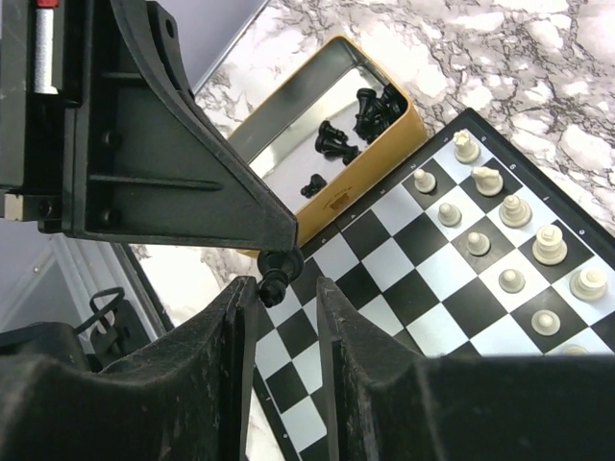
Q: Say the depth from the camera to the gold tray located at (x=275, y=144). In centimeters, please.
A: ~42.9 centimeters
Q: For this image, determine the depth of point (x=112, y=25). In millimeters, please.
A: ~155 millimeters
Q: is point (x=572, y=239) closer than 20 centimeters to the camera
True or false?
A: False
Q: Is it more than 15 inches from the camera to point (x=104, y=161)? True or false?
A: False
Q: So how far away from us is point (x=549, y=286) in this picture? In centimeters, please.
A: ~26.9 centimeters
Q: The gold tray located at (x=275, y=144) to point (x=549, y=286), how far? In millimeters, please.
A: ~277 millimeters
